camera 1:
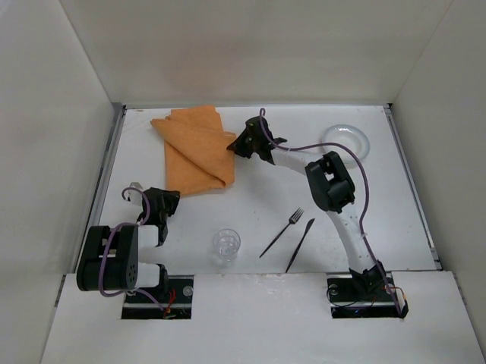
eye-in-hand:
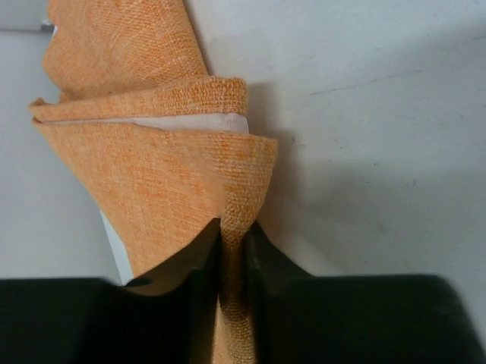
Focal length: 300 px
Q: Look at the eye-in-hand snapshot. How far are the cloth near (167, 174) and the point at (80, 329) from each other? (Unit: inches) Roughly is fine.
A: ~6 in
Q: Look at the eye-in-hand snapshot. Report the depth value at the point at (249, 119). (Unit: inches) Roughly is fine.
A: ~6 in
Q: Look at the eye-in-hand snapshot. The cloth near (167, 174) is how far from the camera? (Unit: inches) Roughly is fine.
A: ~7 in
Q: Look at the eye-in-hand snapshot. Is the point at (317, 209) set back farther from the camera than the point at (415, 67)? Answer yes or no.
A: yes
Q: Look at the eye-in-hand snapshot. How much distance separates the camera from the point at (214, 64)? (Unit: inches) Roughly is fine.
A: ~6 in
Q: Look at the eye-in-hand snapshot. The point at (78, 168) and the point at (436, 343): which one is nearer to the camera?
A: the point at (436, 343)
